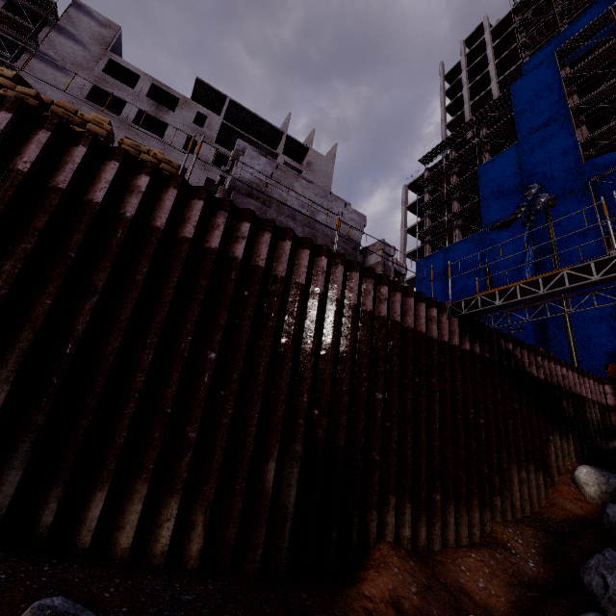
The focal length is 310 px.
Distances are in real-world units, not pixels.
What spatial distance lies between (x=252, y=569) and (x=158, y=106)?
40.4 m

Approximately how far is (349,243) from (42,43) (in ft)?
127

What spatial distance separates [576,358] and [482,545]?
12563mm

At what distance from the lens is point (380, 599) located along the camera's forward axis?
507 centimetres

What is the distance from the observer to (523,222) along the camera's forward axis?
20391mm

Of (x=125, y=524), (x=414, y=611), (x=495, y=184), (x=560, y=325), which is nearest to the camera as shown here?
(x=125, y=524)

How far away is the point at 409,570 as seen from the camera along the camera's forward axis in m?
5.65

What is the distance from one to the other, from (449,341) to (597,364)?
56.8 ft

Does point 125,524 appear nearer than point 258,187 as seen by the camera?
Yes

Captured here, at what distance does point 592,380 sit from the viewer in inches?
543

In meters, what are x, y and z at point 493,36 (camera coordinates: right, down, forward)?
(28.44, -41.74, 47.28)

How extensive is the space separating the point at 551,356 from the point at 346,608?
12.1 m

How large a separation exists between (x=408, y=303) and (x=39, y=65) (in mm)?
39202

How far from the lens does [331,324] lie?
7039 mm

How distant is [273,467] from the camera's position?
551cm

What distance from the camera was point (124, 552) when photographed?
165 inches

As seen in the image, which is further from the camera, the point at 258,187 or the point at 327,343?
the point at 258,187

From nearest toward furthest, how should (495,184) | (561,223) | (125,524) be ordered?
(125,524)
(561,223)
(495,184)

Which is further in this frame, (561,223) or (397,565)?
(561,223)

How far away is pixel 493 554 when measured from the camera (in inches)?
271

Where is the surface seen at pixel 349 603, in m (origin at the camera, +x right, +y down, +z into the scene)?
(0.66, 4.68, 4.87)

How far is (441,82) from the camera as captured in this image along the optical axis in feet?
173

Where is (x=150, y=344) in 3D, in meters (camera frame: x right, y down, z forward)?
(-2.55, 0.59, 4.99)
